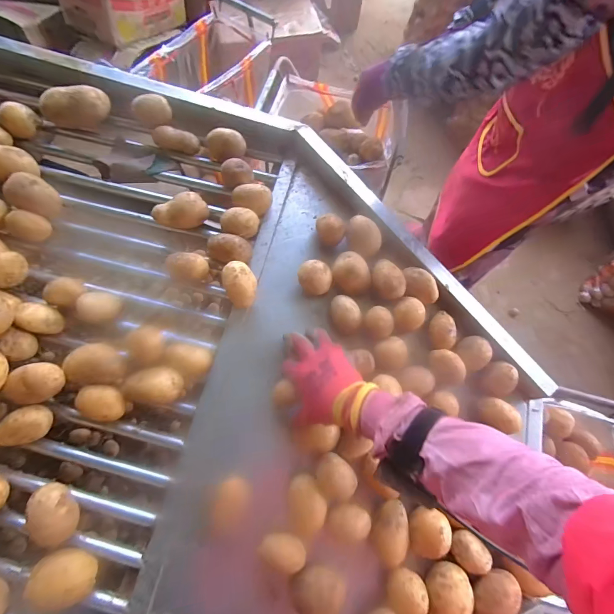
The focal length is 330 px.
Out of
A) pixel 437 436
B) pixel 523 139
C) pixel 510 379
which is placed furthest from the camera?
pixel 523 139

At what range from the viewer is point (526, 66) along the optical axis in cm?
44.8

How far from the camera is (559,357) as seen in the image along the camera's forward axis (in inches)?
53.23

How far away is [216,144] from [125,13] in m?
1.213

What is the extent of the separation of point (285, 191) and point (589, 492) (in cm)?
55.1

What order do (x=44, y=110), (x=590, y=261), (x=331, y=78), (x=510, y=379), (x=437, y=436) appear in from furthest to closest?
(x=331, y=78), (x=590, y=261), (x=44, y=110), (x=510, y=379), (x=437, y=436)

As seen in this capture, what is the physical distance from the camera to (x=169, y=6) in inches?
54.10

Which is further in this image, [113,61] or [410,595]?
[113,61]

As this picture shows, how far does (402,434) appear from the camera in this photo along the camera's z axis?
0.336 metres

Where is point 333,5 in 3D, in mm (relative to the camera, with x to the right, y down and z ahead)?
(138, -1578, 1722)

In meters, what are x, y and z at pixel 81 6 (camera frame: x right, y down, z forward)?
(-0.899, -1.197, 1.310)

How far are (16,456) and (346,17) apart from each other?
234.3 centimetres

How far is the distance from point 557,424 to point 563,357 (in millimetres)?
940

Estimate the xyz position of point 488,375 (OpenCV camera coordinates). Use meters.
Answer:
(0.281, 0.105, 0.509)

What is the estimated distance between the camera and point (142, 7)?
128.3 centimetres

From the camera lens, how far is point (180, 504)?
1.452 ft

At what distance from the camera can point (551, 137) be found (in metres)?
0.602

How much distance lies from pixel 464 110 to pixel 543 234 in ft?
2.166

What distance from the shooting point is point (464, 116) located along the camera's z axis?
59.05 inches

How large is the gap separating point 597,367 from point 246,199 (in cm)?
165.3

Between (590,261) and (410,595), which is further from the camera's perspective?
(590,261)

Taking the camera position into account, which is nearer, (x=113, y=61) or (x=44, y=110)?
(x=44, y=110)

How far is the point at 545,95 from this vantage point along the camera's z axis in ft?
1.889
